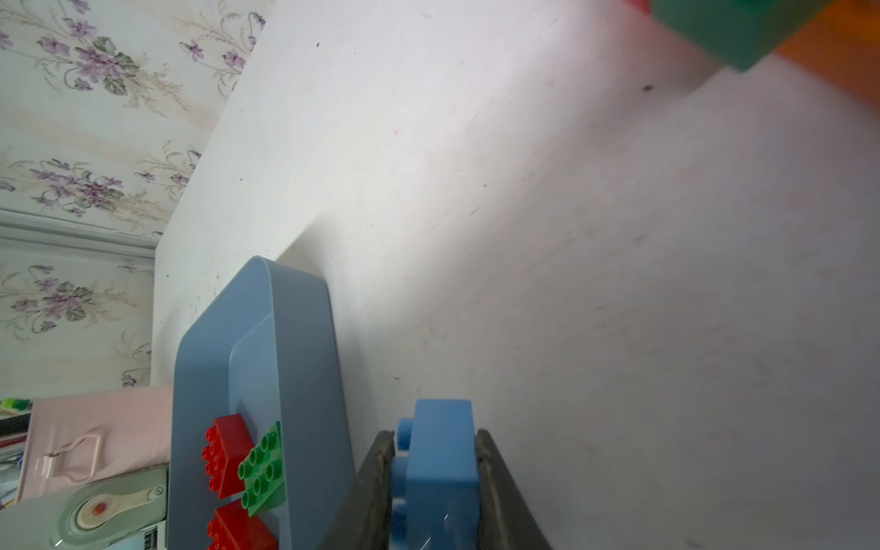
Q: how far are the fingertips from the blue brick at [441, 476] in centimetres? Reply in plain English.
I estimate 2.6 cm.
